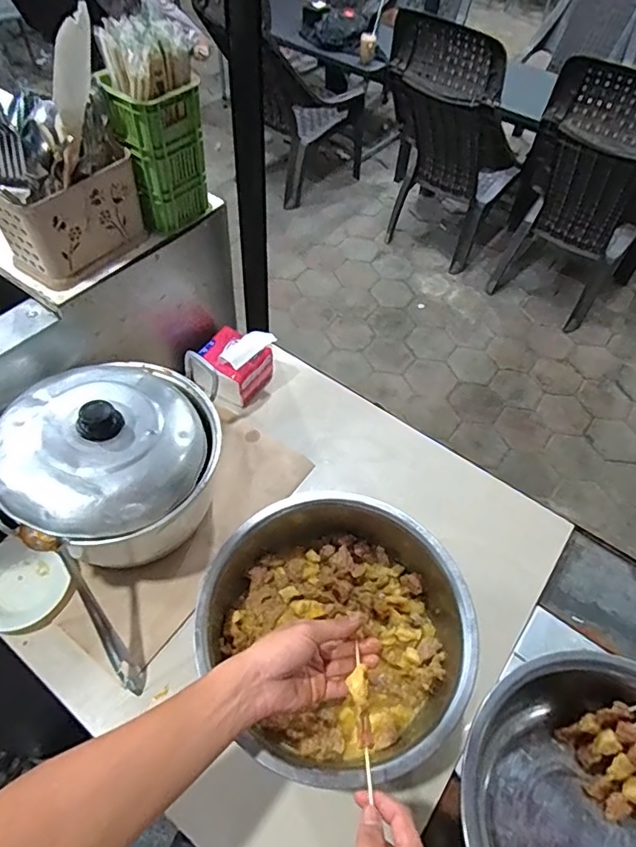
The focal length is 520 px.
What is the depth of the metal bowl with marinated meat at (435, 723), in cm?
60.1
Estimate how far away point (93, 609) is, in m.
0.565
